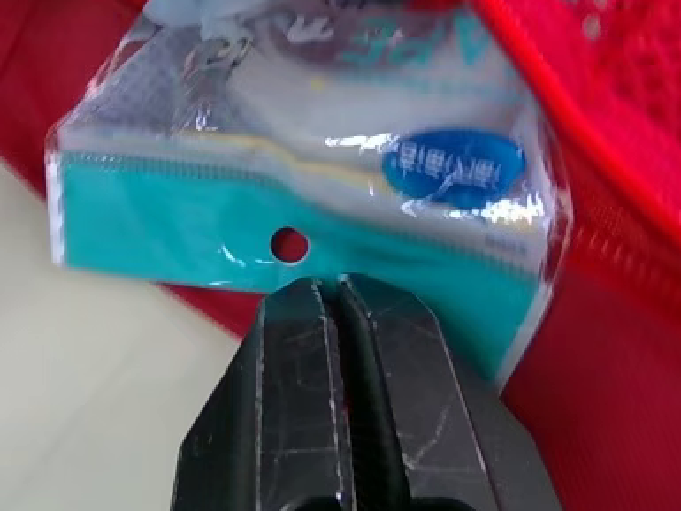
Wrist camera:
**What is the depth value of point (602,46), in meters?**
0.108 meters.

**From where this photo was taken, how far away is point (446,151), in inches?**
Its depth is about 3.6 inches.

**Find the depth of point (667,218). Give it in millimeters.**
Looks like 93 millimeters.

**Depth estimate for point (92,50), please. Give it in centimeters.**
It's roughly 11.7 centimeters from the lens.

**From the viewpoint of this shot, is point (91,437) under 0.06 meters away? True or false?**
false

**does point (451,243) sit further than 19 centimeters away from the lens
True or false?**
false

